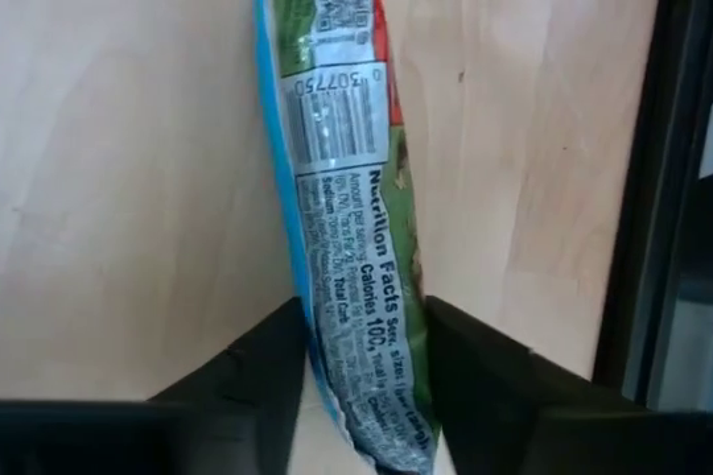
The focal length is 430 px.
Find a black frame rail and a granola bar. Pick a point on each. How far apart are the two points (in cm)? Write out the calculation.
Black frame rail: pixel (656, 198), depth ≈ 13.3 cm
Granola bar: pixel (343, 198), depth ≈ 7.4 cm
Offset in the image plane ≈ 10.4 cm
Depth offset = 13.3 − 7.4 = 5.9 cm
Straight-line distance = √(offset in the image plane² + depth offset²) = √(10.4² + 5.9²) = 12.0 cm
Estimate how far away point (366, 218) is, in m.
0.074
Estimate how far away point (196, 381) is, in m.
0.063
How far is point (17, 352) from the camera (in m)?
0.078
